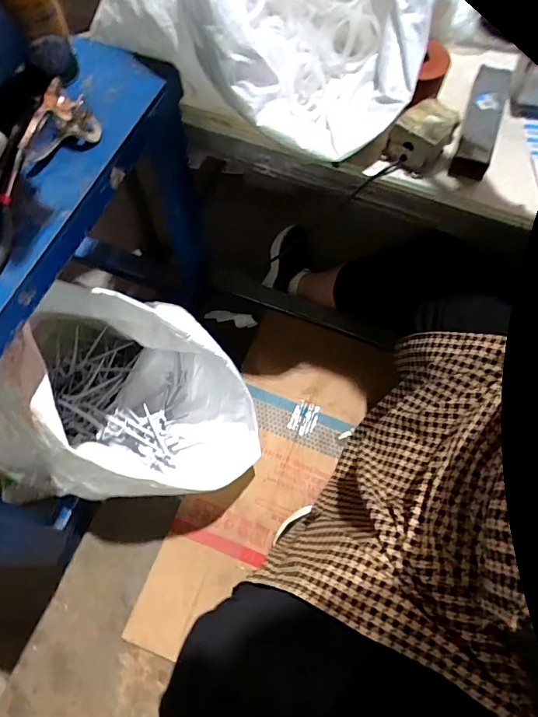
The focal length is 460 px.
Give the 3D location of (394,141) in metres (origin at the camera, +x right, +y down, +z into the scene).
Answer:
(0.166, -0.288, 0.603)

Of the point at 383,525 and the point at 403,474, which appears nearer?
the point at 383,525

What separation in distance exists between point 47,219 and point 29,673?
726 millimetres

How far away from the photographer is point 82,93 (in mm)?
561

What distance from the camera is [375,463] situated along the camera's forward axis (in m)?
0.654

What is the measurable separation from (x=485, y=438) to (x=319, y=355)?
53.3 centimetres

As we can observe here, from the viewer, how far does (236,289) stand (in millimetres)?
1066

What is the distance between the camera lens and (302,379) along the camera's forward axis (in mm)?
957

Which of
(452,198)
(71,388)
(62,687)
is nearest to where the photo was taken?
(452,198)

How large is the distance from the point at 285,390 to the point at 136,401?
301 millimetres

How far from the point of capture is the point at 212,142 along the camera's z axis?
67.5 centimetres

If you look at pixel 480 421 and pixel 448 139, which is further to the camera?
pixel 448 139

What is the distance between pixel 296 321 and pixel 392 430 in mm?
416

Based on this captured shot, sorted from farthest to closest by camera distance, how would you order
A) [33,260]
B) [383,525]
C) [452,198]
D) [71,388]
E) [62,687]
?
[71,388] → [62,687] → [452,198] → [383,525] → [33,260]

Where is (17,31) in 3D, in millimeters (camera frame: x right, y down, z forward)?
(-269, -350, 487)

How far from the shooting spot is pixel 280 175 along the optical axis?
27.62 inches

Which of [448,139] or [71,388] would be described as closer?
[448,139]

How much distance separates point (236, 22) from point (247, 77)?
5.1 cm

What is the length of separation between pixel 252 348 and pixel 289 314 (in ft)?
0.385

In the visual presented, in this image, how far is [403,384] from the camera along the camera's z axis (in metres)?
0.712

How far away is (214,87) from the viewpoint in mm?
537

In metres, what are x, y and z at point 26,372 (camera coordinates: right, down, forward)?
(-0.288, 0.016, 0.542)

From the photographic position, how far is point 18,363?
53.7cm
